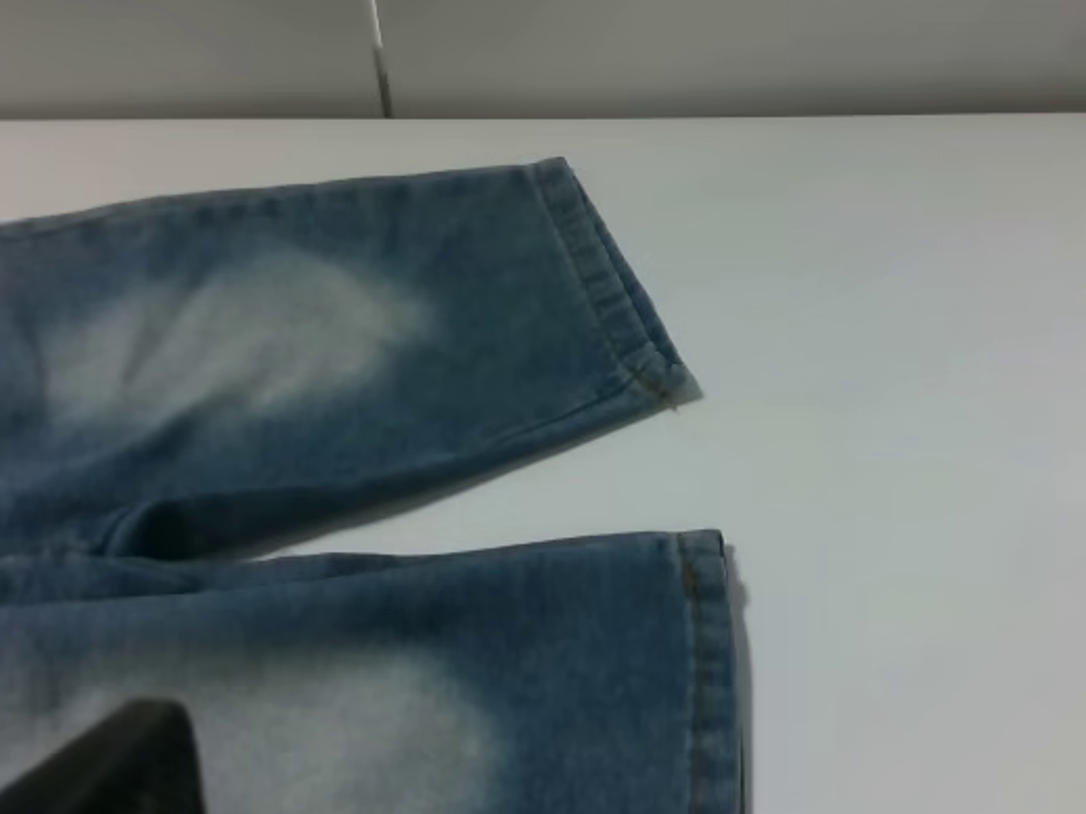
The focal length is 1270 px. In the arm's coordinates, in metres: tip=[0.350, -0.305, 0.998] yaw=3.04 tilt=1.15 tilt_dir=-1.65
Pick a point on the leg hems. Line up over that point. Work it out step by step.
Leg hems: pixel (706, 643)
Where the gripper would land: below the image
Error right in the image ≈ 0.012 m
Error up in the image ≈ 0.203 m
Image right, in the arm's axes = (cos(yaw), sin(yaw)) = (cos(3.04), sin(3.04)) = (-0.995, 0.101)
Image up, in the arm's axes = (-sin(yaw), cos(yaw)) = (-0.101, -0.995)
Move = error right * image right + error up * image up = 0.012 * (-0.995, 0.101) + 0.203 * (-0.101, -0.995) = (-0.032, -0.201) m
Target = tip + move = (0.350, -0.305) + (-0.032, -0.201) = (0.318, -0.506) m
Distance to move = sqrt((-0.032)^2 + (-0.201)^2) = 0.204 m
Lined up before moving (within 0.02 m)? 0.204 >= 0.02, so no
